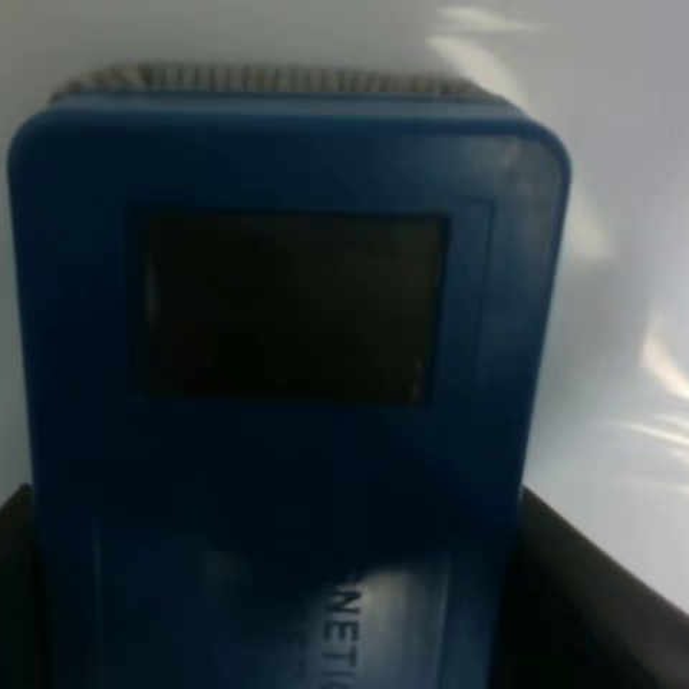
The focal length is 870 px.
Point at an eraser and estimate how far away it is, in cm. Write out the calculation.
Location: (284, 361)
Opposite edges: (26, 377), (536, 377)
Apparent size = 536 - 26 = 510 px
Physical size ≈ 5.4 cm
Distance from the camera = focal length × physical size / apparent size = 870 × 5.4 / 510 = 9.2 cm
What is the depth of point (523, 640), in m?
0.098
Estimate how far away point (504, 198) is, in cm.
8.7
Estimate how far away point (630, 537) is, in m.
0.137
